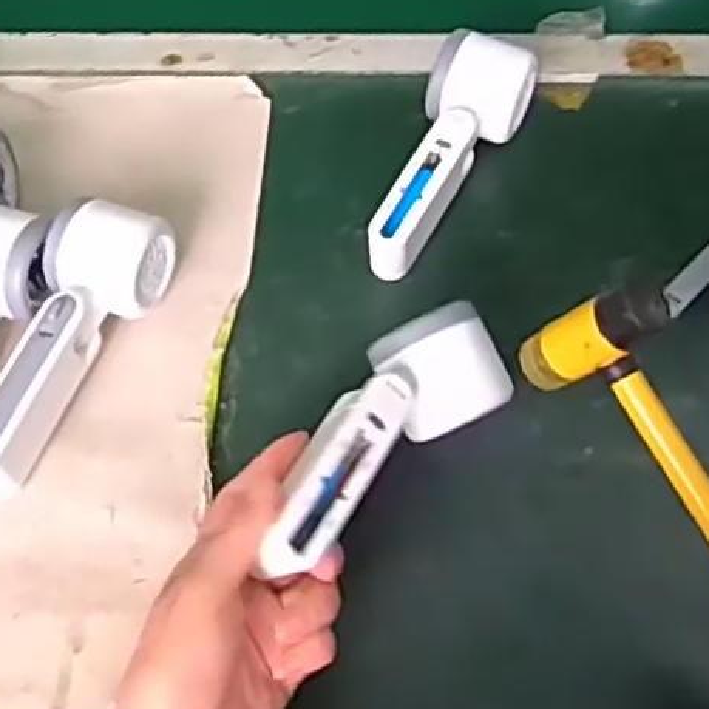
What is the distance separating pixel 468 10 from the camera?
3.615ft

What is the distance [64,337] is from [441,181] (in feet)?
0.734

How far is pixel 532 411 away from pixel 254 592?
0.555 feet

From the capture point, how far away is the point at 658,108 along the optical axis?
2.032 feet

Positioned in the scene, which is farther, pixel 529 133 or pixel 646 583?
pixel 529 133

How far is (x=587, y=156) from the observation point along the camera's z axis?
1.970 feet

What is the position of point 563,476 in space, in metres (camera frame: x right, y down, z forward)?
(0.105, 0.060, 0.495)

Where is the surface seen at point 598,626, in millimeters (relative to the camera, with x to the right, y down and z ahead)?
(117, 129, 477)

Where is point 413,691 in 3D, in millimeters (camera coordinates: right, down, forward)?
(27, 156, 464)

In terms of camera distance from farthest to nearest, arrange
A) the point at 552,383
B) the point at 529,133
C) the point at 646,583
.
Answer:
the point at 529,133, the point at 646,583, the point at 552,383

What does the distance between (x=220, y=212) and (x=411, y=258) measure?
4.85 inches

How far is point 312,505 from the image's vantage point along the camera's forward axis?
40.3 centimetres

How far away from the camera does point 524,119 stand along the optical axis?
606 millimetres

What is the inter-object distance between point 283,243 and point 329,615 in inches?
9.74

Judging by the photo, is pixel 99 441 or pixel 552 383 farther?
pixel 99 441

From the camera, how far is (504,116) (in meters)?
0.580

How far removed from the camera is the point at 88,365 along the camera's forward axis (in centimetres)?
52.4

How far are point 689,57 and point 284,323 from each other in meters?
0.330

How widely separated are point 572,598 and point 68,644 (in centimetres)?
24.0

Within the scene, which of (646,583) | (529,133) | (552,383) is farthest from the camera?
(529,133)

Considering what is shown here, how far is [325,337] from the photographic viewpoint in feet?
1.779

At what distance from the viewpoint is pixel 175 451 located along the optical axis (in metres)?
0.501
